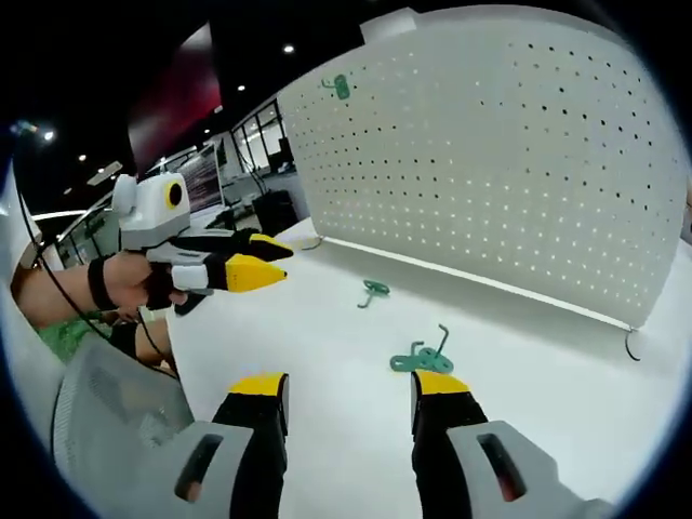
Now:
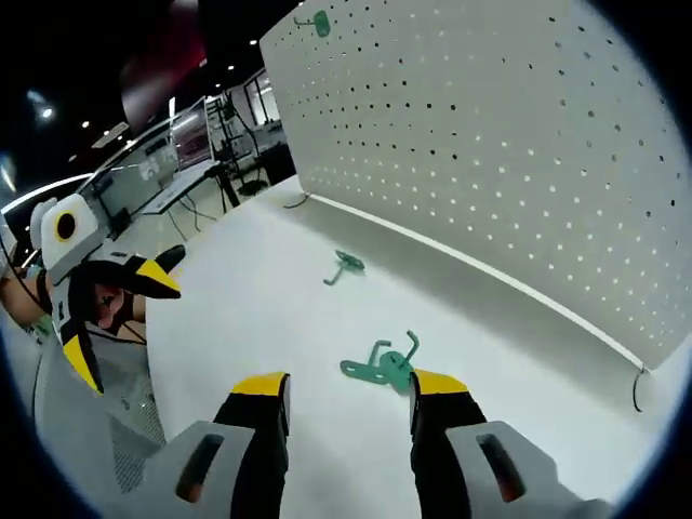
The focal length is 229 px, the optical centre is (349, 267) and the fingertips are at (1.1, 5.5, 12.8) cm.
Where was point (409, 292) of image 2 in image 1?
[431, 306]
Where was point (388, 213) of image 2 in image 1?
[400, 248]
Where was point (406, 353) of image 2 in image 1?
[439, 344]
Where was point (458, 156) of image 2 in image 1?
[455, 197]
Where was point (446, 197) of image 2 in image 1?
[447, 230]
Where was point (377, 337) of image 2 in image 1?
[412, 340]
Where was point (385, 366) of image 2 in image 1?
[425, 356]
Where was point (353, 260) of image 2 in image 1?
[379, 286]
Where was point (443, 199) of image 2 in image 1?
[446, 232]
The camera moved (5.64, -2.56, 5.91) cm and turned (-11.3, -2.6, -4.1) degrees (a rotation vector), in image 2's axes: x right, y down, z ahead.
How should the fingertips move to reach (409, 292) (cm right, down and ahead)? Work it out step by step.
Match in image 1: (431, 306)
Lens distortion: too large to triangulate
Depth ~ 24.4 cm
Right of the camera = (x - centre x) * depth / focal length = (409 - 349) * 24.4 / 229 = 6.4 cm
Down from the camera = (y - centre y) * depth / focal length = (292 - 267) * 24.4 / 229 = 2.7 cm
From the fingertips = (right, down, depth) - fingertips = (6.4, 2.7, 24.4) - (1.1, 5.5, 12.8) = (5.3, -2.8, 11.6) cm
Between the fingers? no
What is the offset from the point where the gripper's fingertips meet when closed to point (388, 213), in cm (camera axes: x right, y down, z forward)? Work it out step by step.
Match in image 1: (400, 248)
Lens distortion: small
Corrected for the turn = (400, 248) rotated by (11.3, 2.6, 4.1) degrees = (416, 205)
Shift in x = 416 - 388 = 28 px
Pixels from centre = 416 - 349 = 67 px
Depth = (focal length * move right - pixels from centre * move ahead) / shift = (229 * 5.64 - 67 * 5.91) / 28 = (1291.56 - 395.97) / 28 = 895.59 / 28 = 32.0 cm
Right of the camera ~ 5.6 cm
Down from the camera ~ -7.8 cm
From the fingertips = (right, down, depth) - fingertips = (5.6, -7.8, 32.0) - (1.1, 5.5, 12.8) = (4.5, -13.3, 19.2) cm
Between the fingers? no
